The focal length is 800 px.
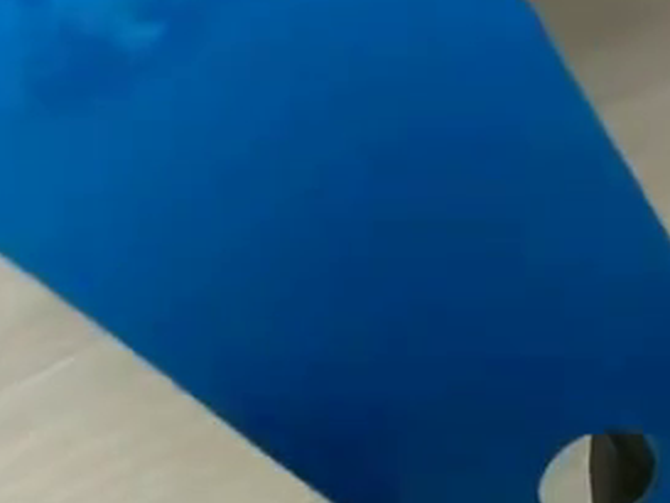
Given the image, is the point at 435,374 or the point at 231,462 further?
the point at 231,462

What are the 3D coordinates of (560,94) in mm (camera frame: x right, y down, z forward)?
(17, -12, 60)

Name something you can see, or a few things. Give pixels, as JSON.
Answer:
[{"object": "blue handle", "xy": [595, 477]}]

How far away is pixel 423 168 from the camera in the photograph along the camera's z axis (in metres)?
0.061

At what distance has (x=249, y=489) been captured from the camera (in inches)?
5.36

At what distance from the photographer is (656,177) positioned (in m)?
0.122

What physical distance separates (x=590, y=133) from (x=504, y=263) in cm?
1.2

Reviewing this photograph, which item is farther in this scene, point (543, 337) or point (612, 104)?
point (612, 104)

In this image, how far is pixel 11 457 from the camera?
0.454 ft

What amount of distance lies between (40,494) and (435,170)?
0.351 ft

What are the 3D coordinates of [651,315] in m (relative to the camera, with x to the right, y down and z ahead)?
(0.028, 0.005, 0.066)

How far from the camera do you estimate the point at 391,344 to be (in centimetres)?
6.6

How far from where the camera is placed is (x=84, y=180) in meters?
0.061

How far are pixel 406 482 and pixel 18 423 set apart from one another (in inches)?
3.48

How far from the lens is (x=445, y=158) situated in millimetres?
61

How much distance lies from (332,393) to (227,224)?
0.056 feet

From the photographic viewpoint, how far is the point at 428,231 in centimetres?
6.3
